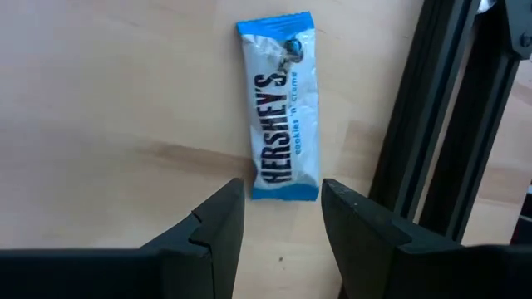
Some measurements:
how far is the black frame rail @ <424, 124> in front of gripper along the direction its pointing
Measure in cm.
5.0 cm or so.
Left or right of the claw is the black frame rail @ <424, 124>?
I'd say right.
